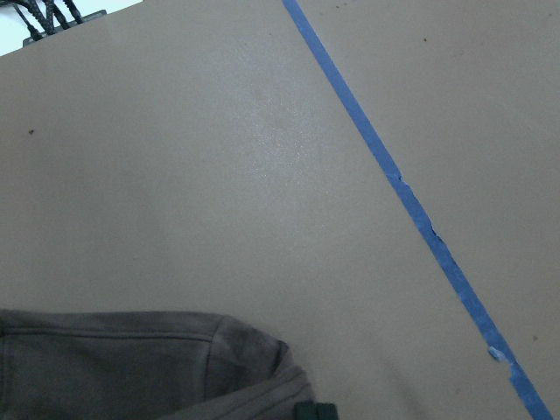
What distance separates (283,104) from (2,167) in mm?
204

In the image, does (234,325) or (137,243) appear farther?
(137,243)

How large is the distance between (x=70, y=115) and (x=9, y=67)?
2.86 inches

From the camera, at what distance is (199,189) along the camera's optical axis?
0.894 ft

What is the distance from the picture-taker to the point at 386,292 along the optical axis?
244 millimetres

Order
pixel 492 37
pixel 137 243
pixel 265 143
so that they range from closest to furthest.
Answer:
pixel 137 243
pixel 265 143
pixel 492 37

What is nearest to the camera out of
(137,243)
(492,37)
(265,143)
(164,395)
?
(164,395)

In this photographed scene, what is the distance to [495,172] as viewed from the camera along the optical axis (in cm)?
26.9

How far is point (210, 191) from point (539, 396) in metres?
0.23

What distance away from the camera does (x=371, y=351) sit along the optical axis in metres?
0.23

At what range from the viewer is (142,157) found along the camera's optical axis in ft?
0.93

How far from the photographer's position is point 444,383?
226 millimetres

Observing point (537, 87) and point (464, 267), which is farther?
point (537, 87)

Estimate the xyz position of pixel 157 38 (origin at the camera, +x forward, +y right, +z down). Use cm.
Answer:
(31.8, -9.8, -13.4)

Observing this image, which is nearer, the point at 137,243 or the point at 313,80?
the point at 137,243

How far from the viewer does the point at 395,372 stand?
229 mm

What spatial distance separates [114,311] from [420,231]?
0.20m

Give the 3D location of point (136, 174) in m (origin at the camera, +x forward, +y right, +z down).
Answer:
(0.278, -0.099, -0.023)

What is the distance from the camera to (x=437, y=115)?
0.28m

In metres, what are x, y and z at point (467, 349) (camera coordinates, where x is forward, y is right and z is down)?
(0.232, 0.107, 0.081)

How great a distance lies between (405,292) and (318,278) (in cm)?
5.3

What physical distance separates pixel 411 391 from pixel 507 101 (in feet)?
0.68

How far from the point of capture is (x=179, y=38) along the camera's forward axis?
0.32 m
